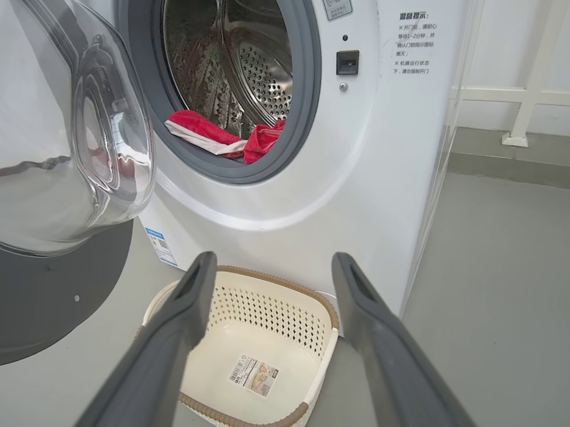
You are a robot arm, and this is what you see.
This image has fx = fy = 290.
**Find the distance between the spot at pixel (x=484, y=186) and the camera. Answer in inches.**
around 33.8 inches

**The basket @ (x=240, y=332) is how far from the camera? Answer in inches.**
around 21.8 inches

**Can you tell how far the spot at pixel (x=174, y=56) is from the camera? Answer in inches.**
around 19.1 inches

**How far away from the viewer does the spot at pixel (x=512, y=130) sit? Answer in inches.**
around 34.8 inches

